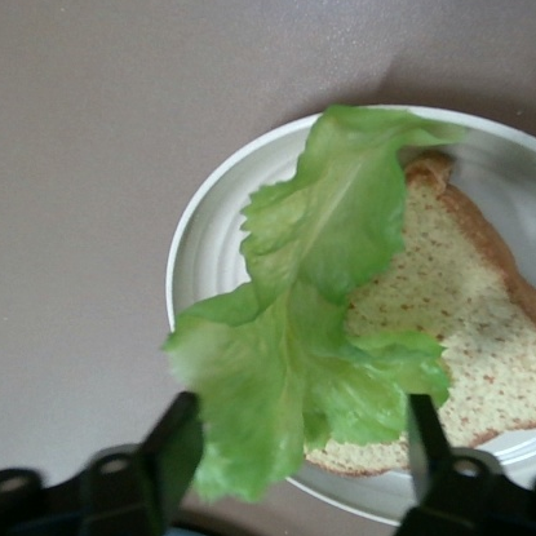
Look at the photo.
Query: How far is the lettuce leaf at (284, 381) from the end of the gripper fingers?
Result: 17 millimeters
